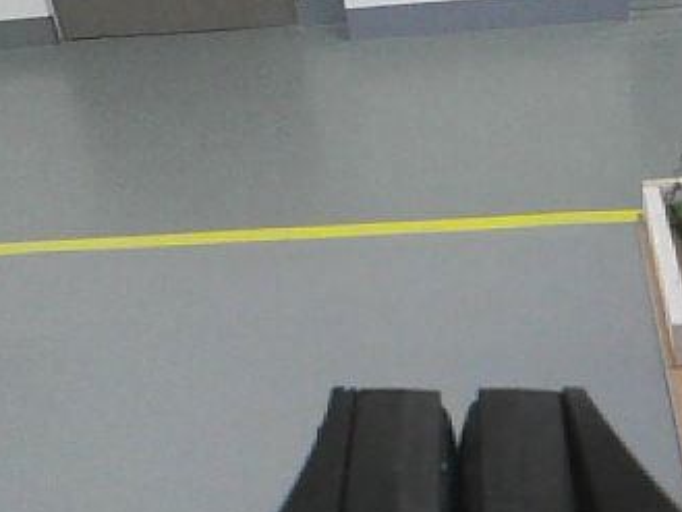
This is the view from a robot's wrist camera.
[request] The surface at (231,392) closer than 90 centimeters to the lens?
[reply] no
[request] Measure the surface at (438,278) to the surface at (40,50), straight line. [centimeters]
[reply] about 249.6 centimeters
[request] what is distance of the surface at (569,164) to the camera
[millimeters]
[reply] about 2315 millimeters
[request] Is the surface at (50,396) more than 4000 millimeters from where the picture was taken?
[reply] no
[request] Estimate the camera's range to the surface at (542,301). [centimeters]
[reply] about 182.7 centimeters
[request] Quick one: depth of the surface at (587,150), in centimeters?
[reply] about 236.7 centimeters
